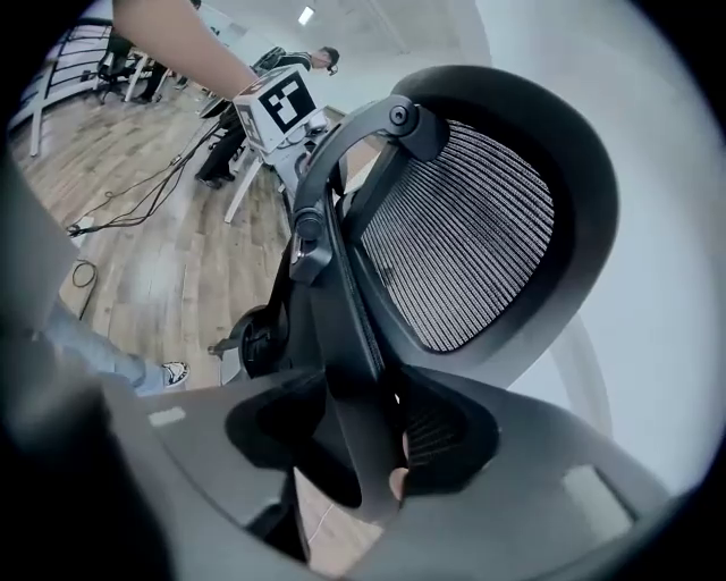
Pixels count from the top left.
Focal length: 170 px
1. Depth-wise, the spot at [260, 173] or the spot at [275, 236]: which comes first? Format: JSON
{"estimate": "spot at [275, 236]"}
